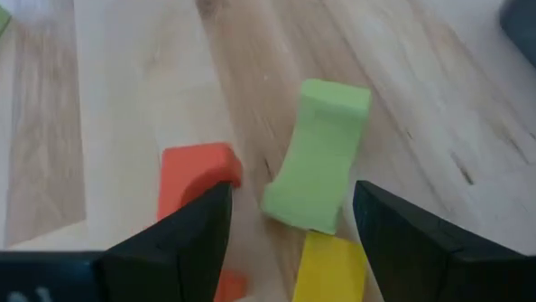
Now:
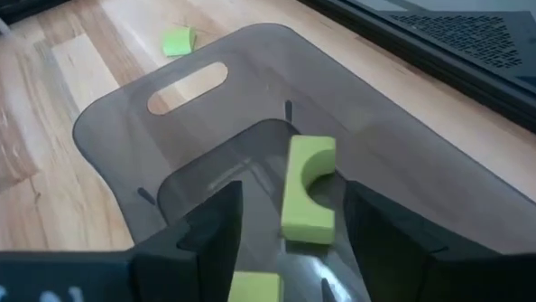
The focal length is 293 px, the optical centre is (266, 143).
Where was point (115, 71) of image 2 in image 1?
out of view
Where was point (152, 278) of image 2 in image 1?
on the gripper
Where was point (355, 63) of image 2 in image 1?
out of view
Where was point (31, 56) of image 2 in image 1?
out of view
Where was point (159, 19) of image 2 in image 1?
out of view
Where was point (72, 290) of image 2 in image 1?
on the gripper
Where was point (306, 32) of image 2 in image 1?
out of view
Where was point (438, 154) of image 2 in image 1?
out of view
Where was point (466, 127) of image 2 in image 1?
out of view
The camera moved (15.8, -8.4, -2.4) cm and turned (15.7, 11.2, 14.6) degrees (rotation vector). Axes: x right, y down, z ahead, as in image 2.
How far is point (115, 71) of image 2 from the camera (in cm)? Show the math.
Match in image 1: out of view, so can't triangulate
Estimated depth ≈ 30.7 cm
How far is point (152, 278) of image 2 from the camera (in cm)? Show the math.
Match in image 1: it moves with the camera, so can't triangulate
Estimated depth ≈ 4.0 cm
